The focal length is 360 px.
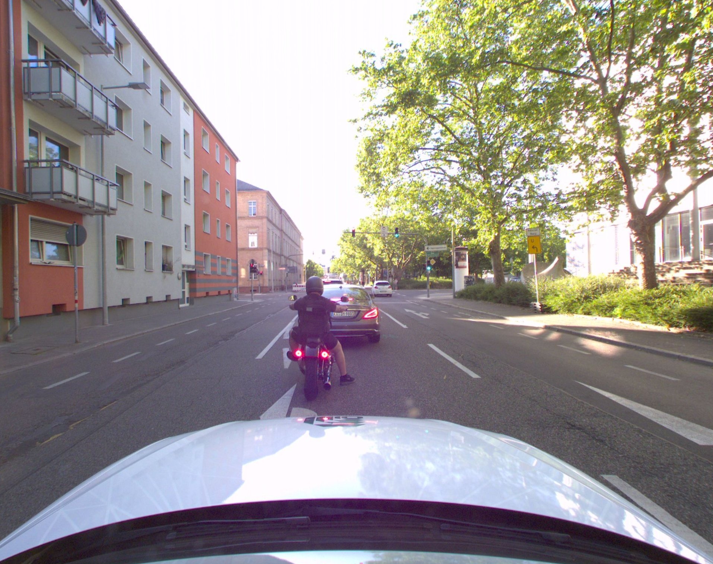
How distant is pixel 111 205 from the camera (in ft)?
37.8

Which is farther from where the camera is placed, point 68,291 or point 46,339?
point 68,291

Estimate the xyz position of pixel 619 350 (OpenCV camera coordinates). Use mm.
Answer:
(5559, 1442, 8203)

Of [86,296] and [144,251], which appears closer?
[86,296]

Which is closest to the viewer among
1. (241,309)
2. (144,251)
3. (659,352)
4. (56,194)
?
(659,352)

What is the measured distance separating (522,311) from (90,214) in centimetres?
1725

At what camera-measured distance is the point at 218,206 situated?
26048 millimetres

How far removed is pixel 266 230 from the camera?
47.7 m

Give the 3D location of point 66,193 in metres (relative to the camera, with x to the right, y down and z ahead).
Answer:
(-8.10, -2.45, 9.45)

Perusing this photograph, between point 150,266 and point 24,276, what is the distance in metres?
7.03

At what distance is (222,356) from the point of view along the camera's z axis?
7548 millimetres

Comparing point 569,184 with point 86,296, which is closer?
point 86,296

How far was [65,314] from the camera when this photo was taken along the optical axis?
11.0 metres

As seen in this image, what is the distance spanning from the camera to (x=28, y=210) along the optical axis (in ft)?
30.8

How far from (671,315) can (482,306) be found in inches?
381

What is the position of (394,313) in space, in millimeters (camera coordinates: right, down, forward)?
(1647, 1400, 16822)

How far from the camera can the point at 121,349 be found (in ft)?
28.5

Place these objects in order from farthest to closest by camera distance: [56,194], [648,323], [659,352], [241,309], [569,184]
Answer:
1. [241,309]
2. [569,184]
3. [648,323]
4. [56,194]
5. [659,352]

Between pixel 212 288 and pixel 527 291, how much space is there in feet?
63.0

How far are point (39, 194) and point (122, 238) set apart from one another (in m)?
5.34

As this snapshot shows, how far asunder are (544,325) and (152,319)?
14.8m

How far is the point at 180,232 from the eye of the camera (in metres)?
19.4

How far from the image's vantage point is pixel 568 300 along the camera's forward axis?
46.6 feet
